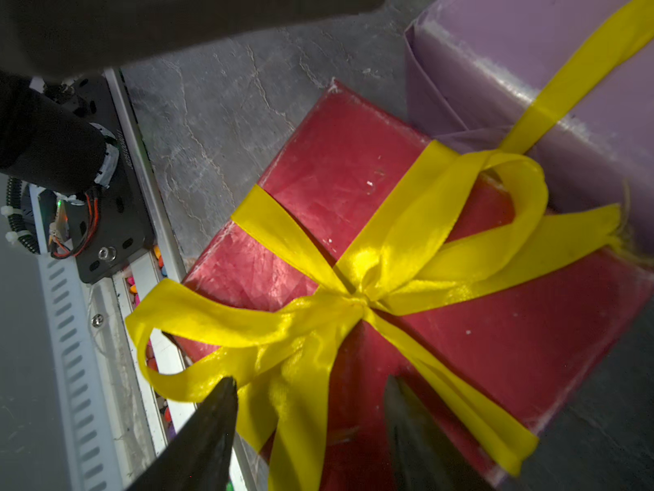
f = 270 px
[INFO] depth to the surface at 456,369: 9 cm
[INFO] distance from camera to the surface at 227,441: 9 cm
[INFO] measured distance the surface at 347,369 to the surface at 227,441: 4 cm
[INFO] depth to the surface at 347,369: 10 cm
